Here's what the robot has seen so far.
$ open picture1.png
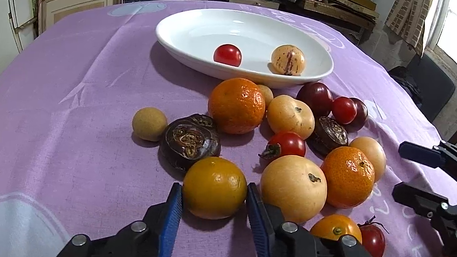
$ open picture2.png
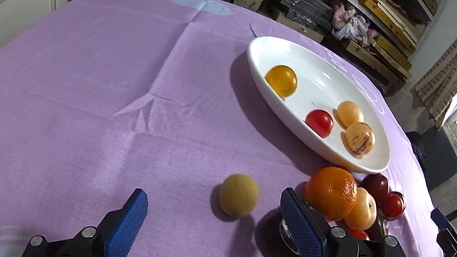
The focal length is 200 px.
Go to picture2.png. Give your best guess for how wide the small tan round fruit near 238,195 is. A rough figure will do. Around 1 inch.
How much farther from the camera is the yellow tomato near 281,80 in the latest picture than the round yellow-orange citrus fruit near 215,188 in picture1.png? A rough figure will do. 4 inches.
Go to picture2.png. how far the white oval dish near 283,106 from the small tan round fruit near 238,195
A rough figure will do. Around 4 inches.
